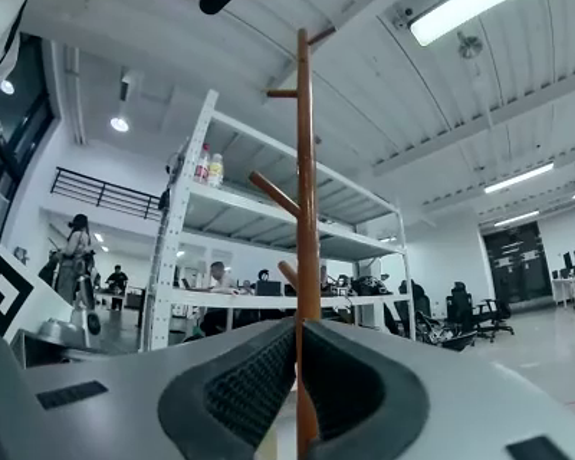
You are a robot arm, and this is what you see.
Measured from the camera, the farther of the point at column 212, row 171 and the point at column 278, row 239 is the point at column 278, row 239.
The distance separating the point at column 278, row 239 and the point at column 212, row 171 is roughly 0.8 m.
The vector from the point at column 189, row 226 to the point at column 243, row 164 has a length of 0.5 m.
Looking through the camera, the point at column 190, row 229 is about 1.4 m away.
The estimated depth of the point at column 344, row 56 from the camera is 1.5 m.
The estimated distance from the point at column 190, row 229 to the point at column 344, row 56 is 1.9 m.
